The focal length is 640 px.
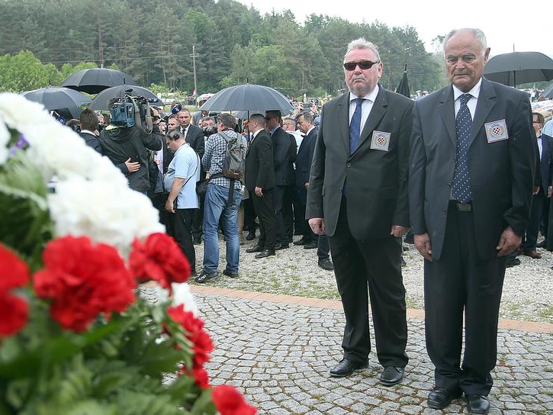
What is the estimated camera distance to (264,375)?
4869 mm

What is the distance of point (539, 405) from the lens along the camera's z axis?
4373 millimetres

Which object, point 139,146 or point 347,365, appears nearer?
point 347,365

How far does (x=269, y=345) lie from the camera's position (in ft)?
18.3

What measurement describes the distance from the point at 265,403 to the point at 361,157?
1898 mm

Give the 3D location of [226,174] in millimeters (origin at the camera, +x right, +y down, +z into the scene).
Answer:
(-682, -445, 8725)

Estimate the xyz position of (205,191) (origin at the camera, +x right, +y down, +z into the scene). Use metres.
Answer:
(-1.03, -0.22, 9.22)

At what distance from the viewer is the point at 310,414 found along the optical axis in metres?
4.17

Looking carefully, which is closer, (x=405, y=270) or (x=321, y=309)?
(x=321, y=309)

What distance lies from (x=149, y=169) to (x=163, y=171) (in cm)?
51

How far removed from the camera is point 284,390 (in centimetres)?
457

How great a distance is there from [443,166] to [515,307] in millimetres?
3203

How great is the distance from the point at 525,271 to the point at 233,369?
5091 mm

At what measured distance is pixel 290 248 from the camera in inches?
416

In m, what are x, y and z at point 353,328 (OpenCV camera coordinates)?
(0.59, 0.94, 4.99)

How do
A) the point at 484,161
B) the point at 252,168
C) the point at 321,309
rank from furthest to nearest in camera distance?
the point at 252,168 → the point at 321,309 → the point at 484,161

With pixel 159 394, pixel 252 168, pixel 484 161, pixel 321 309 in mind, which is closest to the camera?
pixel 159 394

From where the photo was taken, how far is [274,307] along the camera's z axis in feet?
22.4

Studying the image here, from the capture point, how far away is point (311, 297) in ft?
24.1

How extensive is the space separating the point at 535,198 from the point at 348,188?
5.78 meters

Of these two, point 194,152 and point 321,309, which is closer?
point 321,309

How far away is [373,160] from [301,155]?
19.4ft

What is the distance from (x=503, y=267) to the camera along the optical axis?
440 centimetres
